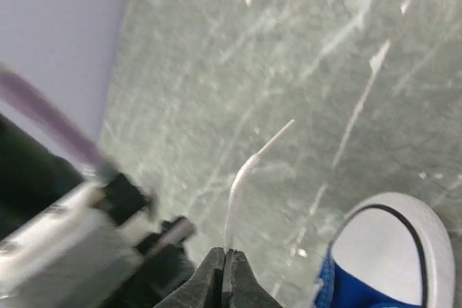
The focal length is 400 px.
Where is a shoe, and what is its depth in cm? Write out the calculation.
Location: (388, 273)
Edges: (328, 249), (453, 260)
Span in pixels = √((453 − 328)² + (260 − 249)²) = 125 px
True span ≈ 7.5 cm
Depth = focal length × true span ÷ span in pixels = 400 × 7.5 ÷ 125 = 24.0 cm
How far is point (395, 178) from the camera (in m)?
0.274
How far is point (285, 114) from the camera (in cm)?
35.6
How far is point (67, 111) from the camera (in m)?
0.677
